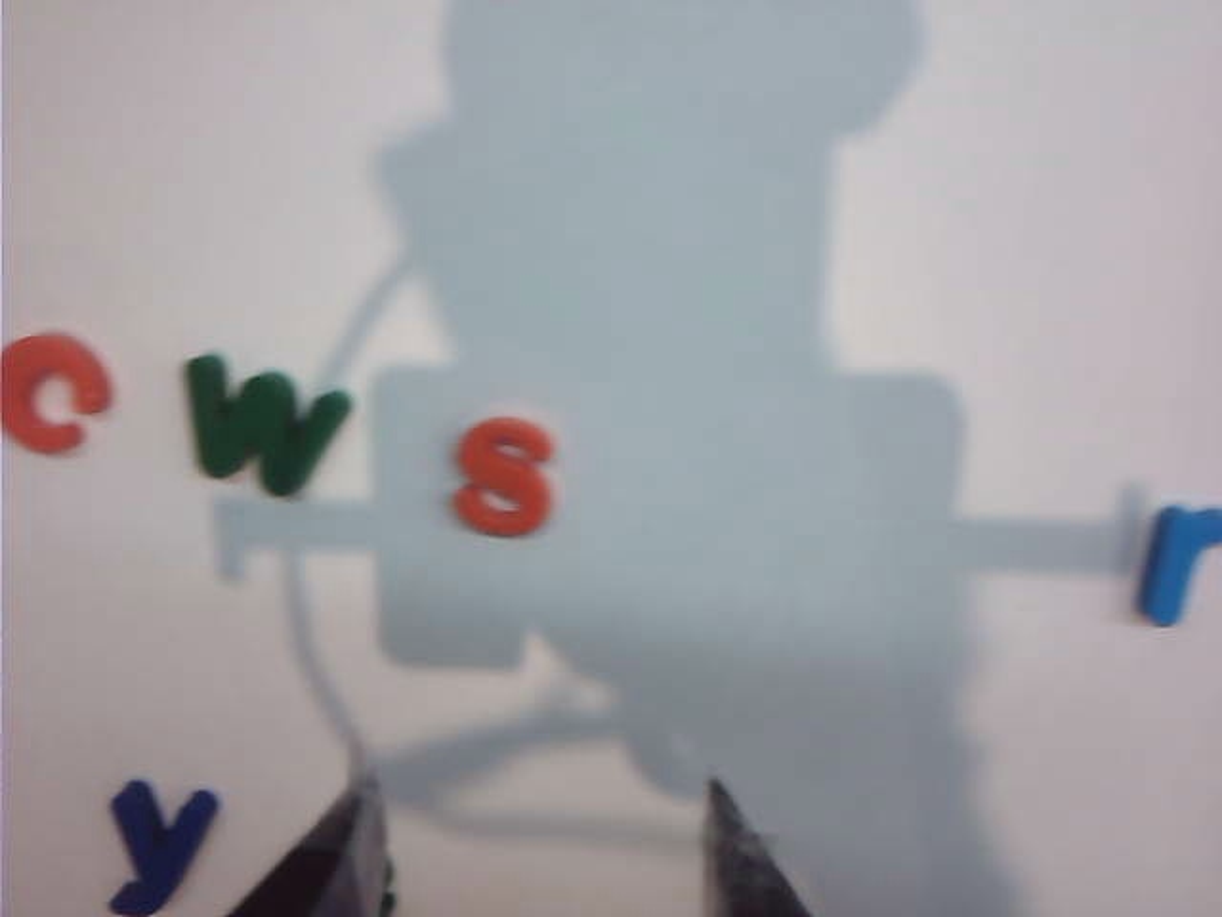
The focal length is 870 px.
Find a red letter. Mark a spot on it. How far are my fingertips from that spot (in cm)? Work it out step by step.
Where the fingertips would meet: pixel (540, 794), depth ≈ 9.6 cm
Red letter: pixel (499, 472), depth ≈ 17.5 cm
Forward = object depth - fingertip depth = 17.5 - 9.6 = 7.9 cm
Right of the fingertips ≈ -1.6 cm
Down from the fingertips ≈ -3.4 cm
Distance = √(forward² + right² + down²) = √(7.9² + (-1.6)² + (-3.4)²) = 8.7 cm
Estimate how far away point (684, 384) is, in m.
0.173
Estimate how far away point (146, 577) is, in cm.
18.8
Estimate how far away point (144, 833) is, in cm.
19.8
